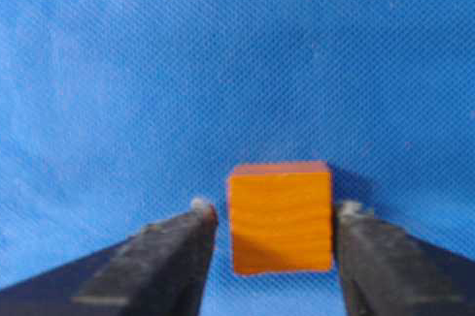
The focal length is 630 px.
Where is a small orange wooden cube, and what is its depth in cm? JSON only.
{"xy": [281, 218], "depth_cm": 16.4}
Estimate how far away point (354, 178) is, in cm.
17.6
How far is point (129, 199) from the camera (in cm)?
17.7
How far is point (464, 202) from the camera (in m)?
0.177
